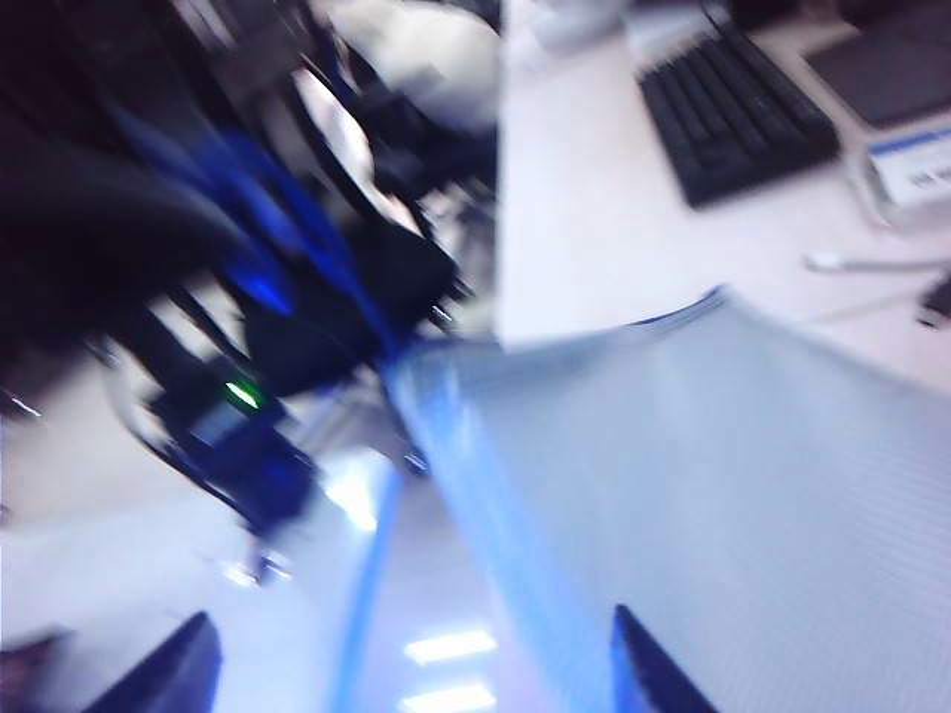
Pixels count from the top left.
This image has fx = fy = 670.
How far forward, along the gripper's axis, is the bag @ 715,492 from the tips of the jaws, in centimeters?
23.9 cm

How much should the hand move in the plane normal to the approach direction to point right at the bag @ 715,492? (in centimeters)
14.0 cm right, 19.7 cm down

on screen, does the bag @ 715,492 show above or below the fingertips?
above

